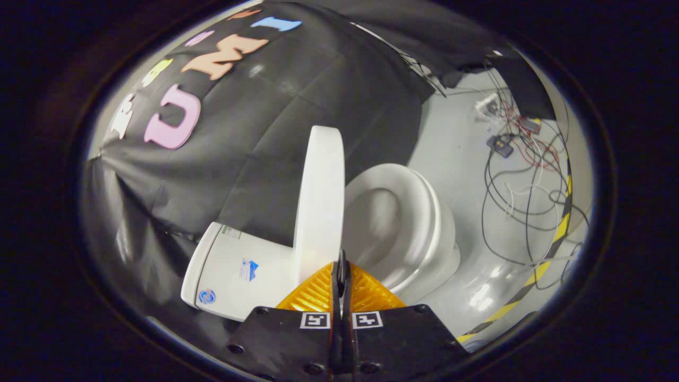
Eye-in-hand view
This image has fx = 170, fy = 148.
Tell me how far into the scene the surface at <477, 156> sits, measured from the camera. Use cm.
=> ~52.2 cm
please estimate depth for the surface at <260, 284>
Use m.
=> ~0.343 m
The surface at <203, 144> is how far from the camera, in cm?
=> ~48.1 cm
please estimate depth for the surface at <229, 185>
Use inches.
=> ~22.9 in
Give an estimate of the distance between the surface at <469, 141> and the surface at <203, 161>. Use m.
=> ~1.107 m
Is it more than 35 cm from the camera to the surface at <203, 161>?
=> Yes
